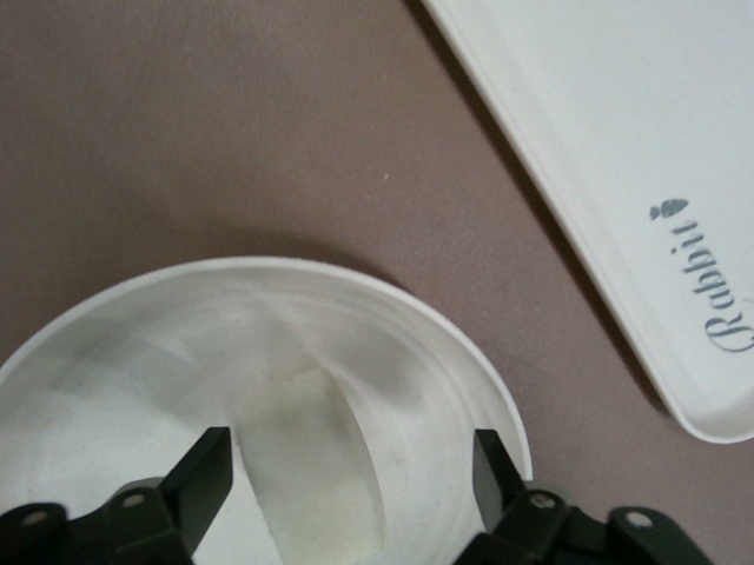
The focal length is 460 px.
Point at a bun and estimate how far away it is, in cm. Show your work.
Location: (312, 471)
Opposite edges: (256, 494), (368, 451)
Size in pixels = √((368 − 256)² + (494 − 451)²) = 120 px
Physical size ≈ 4.3 cm
Distance = focal length × physical size / size in pixels = 460 × 4.3 / 120 = 16.5 cm
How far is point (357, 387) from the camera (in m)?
0.171
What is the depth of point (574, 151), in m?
0.163
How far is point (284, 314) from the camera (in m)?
0.160
